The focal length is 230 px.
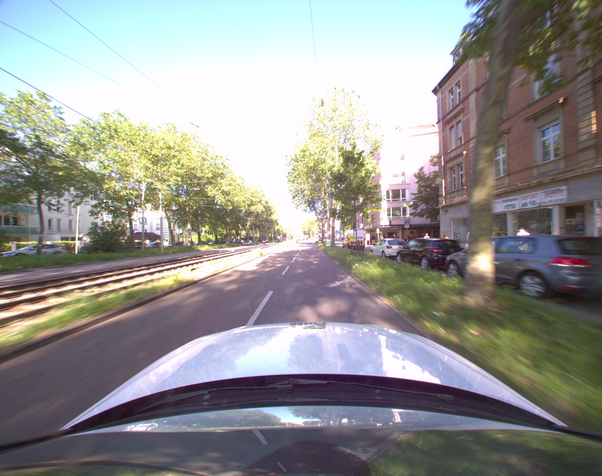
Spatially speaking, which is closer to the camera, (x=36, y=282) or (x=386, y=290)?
(x=386, y=290)

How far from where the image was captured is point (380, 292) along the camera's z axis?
5.81 metres

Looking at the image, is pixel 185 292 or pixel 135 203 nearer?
pixel 185 292

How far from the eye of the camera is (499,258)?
5842mm

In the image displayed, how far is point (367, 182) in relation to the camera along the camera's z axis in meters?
12.9

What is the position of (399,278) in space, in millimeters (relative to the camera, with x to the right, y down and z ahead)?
(2826, 1240, 6771)

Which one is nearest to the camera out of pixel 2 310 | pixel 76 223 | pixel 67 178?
pixel 2 310

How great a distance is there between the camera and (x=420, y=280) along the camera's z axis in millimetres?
5854

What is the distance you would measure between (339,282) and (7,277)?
16.3 metres

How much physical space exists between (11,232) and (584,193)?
35807 millimetres

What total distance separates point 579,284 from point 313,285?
5.81 metres

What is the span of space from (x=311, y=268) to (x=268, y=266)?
2546 millimetres

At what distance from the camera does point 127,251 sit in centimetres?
2602

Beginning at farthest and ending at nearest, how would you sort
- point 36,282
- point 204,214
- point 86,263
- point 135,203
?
point 204,214
point 135,203
point 86,263
point 36,282

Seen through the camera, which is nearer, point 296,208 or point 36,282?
point 36,282

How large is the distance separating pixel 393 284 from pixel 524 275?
114 inches

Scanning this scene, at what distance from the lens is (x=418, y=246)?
414 inches

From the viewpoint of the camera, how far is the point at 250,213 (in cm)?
7603

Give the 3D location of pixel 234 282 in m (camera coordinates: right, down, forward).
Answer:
(-2.48, 1.57, 7.93)

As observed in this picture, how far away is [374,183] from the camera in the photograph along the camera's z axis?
14020mm

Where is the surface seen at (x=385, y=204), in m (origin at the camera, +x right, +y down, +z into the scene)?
(13.00, -5.16, 36.26)

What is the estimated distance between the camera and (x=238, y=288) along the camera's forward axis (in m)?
6.92

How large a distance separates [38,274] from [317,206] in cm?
3771
